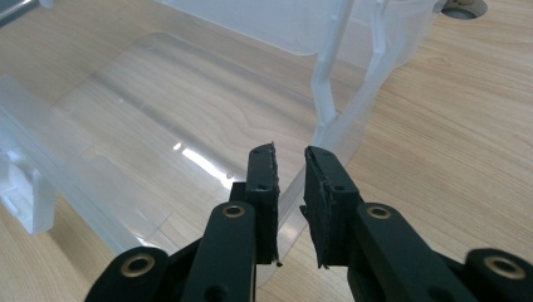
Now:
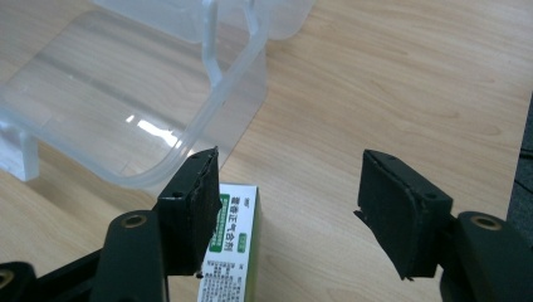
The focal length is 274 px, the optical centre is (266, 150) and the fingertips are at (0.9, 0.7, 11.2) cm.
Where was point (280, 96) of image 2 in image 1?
[377, 144]
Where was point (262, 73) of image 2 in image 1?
[369, 110]
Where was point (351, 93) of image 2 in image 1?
[483, 150]
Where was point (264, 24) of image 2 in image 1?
[394, 40]
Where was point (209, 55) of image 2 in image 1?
[323, 77]
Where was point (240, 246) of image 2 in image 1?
out of view
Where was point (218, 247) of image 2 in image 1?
out of view
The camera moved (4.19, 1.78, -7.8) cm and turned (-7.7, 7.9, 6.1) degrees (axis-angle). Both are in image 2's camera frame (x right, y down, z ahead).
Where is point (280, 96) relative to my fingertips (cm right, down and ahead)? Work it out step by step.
Same point in image 1: (377, 144)
Lens distortion: small
With the camera's turn undone = (377, 144) rotated by (7.7, -7.9, -6.1) degrees = (333, 98)
Disparity in x = 333 - 280 = 53 px
Pixels from centre = 333 - 266 = 67 px
Depth = (focal length · move right - pixels from centre · move ahead) / disparity = (274 · 4.19 - 67 · (-7.8)) / 53 = (1148.06 - (-522.6)) / 53 = 1670.66 / 53 = 31.5 cm
Right of the camera = (x - centre x) · depth / focal length = (280 - 266) · 31.5 / 274 = 1.6 cm
Down from the camera = (y - centre y) · depth / focal length = (96 - 150) · 31.5 / 274 = -6.2 cm
Offset = (right, down, depth) - fingertips = (1.6, -6.2, 31.5) - (0.9, 0.7, 11.2) = (0.7, -6.9, 20.3) cm
Between the fingers? no
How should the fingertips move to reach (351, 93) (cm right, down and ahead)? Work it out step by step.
Same point in image 1: (483, 150)
Lens distortion: small
With the camera's turn undone = (483, 150) rotated by (7.7, -7.9, -6.1) degrees = (427, 95)
Disparity in x = 427 - 351 = 76 px
Pixels from centre = 427 - 266 = 161 px
Depth = (focal length · move right - pixels from centre · move ahead) / disparity = (274 · 4.19 - 161 · (-7.8)) / 76 = (1148.06 - (-1255.8)) / 76 = 2403.86 / 76 = 31.6 cm
Right of the camera = (x - centre x) · depth / focal length = (351 - 266) · 31.6 / 274 = 9.8 cm
Down from the camera = (y - centre y) · depth / focal length = (93 - 150) · 31.6 / 274 = -6.6 cm
Offset = (right, down, depth) - fingertips = (9.8, -6.6, 31.6) - (0.9, 0.7, 11.2) = (8.9, -7.3, 20.4) cm
Between the fingers? no
